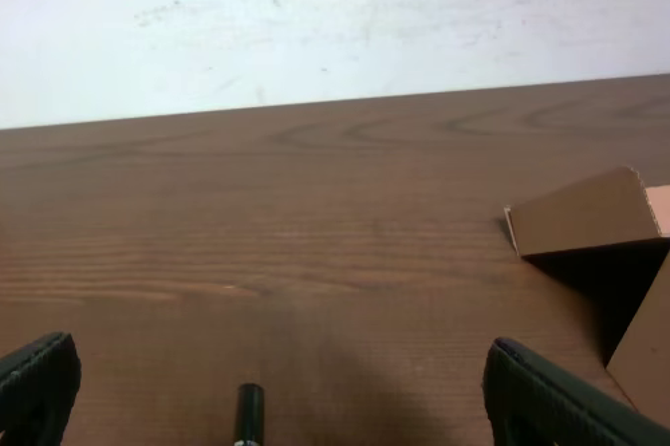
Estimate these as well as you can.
Query: I'm aiming for the box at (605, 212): left or right from here?
Result: Right
Query: If the hand keeps moving straight where it points, how far until the fingertips are level with the box?
Result: Roughly 13.4 centimeters
